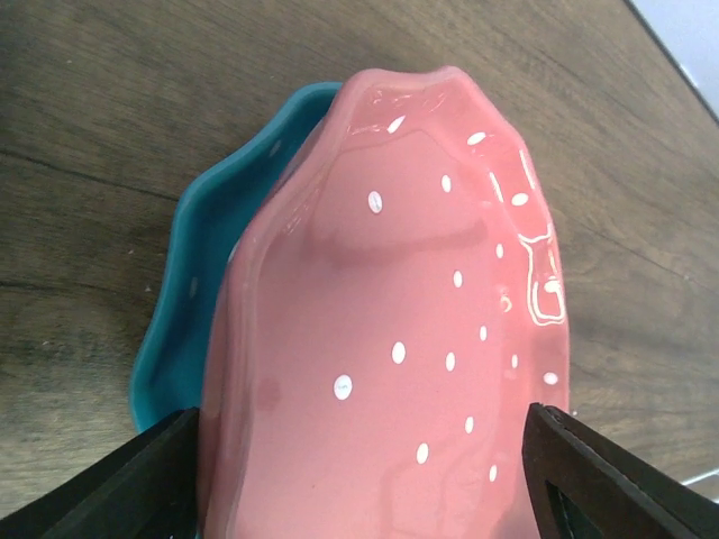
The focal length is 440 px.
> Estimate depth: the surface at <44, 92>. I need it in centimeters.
Roughly 11.5 cm from the viewpoint.
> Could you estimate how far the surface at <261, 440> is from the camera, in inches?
The surface at <261, 440> sits about 4.9 in away.
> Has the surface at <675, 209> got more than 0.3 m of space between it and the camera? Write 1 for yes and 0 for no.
1
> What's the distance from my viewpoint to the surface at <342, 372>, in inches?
5.7 in.
